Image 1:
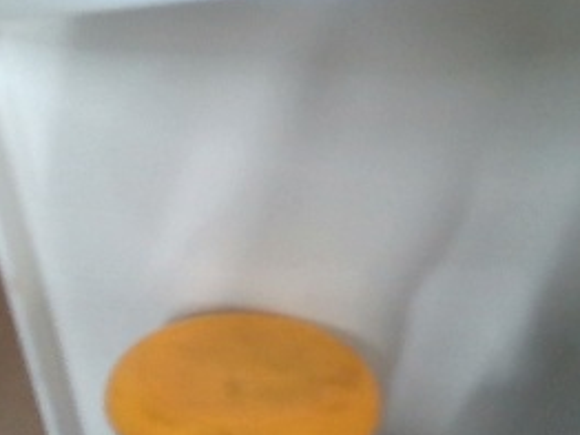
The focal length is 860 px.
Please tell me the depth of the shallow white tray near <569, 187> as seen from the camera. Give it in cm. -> 13
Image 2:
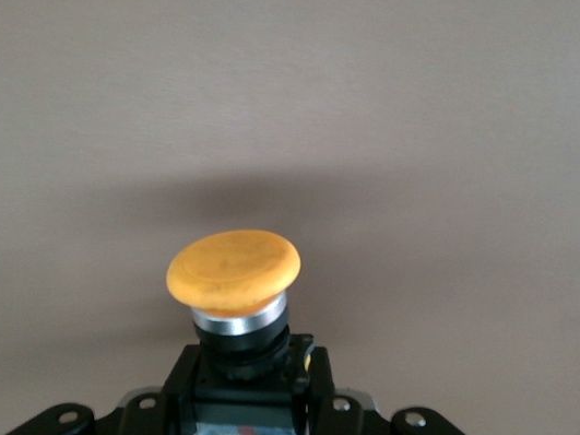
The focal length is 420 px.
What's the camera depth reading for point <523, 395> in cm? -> 30
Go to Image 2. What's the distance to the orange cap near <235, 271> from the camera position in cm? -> 12
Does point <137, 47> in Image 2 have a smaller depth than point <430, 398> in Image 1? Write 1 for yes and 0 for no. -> 0
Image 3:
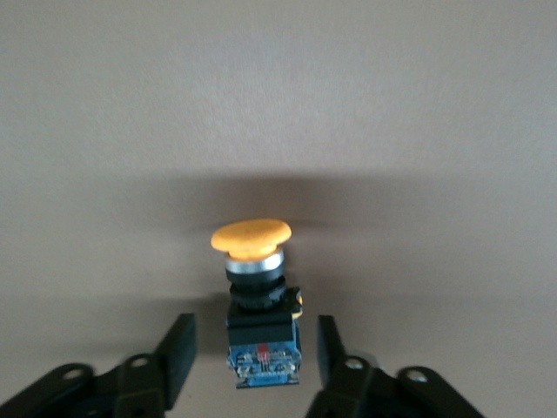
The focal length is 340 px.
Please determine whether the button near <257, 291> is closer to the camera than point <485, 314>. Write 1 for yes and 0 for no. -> 1
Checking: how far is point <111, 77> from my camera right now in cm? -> 17
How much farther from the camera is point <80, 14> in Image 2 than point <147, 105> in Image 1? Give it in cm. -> 10
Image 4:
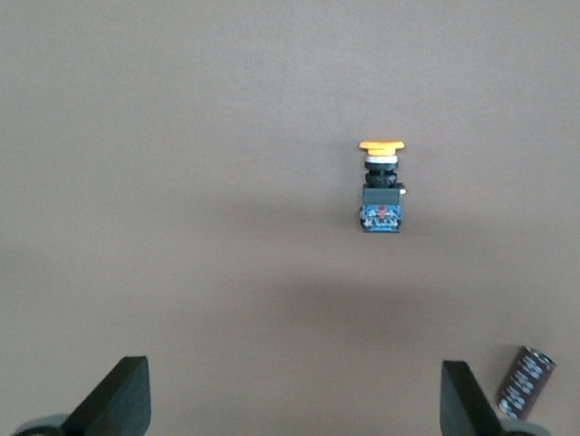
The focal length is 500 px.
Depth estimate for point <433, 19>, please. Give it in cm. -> 42
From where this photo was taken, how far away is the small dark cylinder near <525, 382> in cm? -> 44
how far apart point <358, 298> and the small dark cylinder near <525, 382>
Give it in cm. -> 17
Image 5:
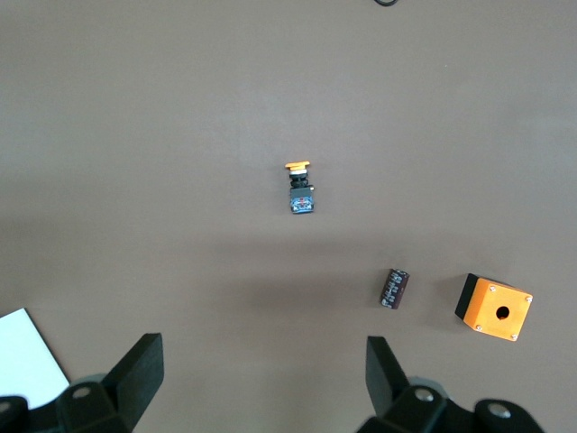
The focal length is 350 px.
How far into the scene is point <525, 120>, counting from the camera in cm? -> 55
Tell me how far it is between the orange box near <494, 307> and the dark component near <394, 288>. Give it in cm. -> 15
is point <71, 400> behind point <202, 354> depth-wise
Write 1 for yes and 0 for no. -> 0
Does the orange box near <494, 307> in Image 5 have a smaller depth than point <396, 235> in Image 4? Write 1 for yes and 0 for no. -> 0
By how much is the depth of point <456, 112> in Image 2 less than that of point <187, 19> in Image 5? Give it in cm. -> 28
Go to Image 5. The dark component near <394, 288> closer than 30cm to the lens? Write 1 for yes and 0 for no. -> 0
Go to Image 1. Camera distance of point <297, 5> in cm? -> 12
